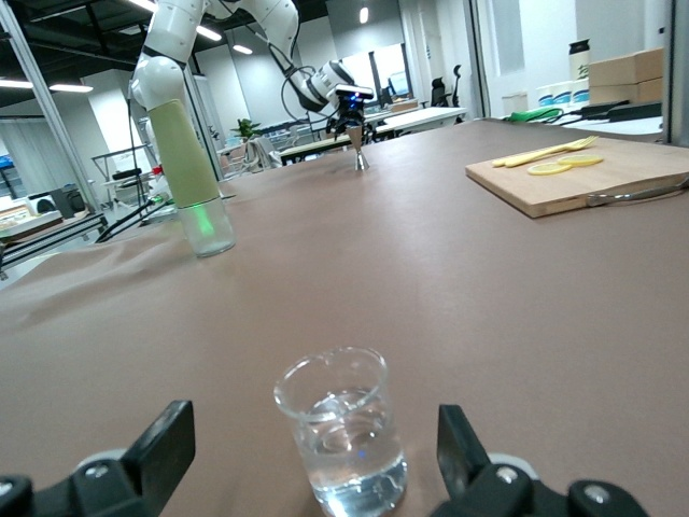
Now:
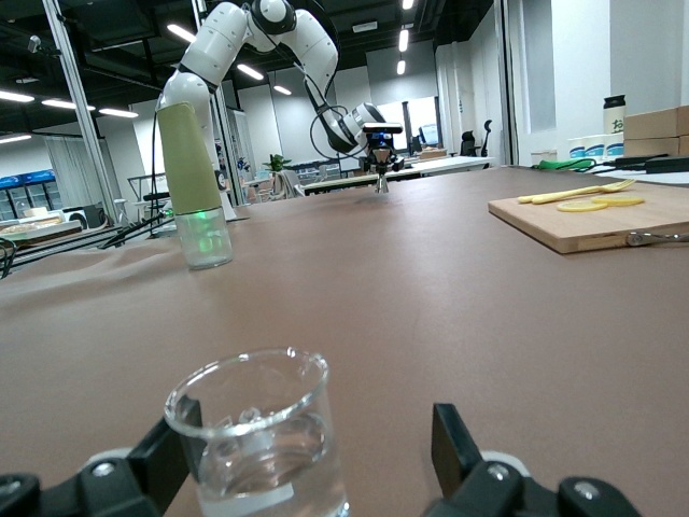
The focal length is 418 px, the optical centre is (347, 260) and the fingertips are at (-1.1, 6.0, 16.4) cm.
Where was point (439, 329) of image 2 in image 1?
[437, 298]
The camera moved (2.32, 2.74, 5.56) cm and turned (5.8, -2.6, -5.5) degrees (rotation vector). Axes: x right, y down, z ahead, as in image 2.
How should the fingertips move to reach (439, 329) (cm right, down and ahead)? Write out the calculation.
Match in image 1: (437, 298)
Lens distortion: small
Corrected for the turn = (437, 298) rotated by (-5.8, 2.6, 5.5) degrees = (452, 351)
Shift in y = 351 − 329 = 22 px
Pixels from centre = 351 − 260 = 91 px
Depth = (focal length × move down − pixels from centre × move ahead) / shift = (418 × 2.74 − 91 × 5.56) / 22 = (1145.32 − 505.96) / 22 = 639.36 / 22 = 29.1 cm
Right of the camera = (x − centre x) × depth / focal length = (439 − 347) × 29.1 / 418 = 6.4 cm
Down from the camera = (y − centre y) × depth / focal length = (329 − 260) × 29.1 / 418 = 4.8 cm
Offset = (right, down, depth) − fingertips = (6.4, 4.8, 29.1) − (-1.1, 6.0, 16.4) = (7.5, -1.2, 12.7) cm
Would closing now pinch that exact spot? no
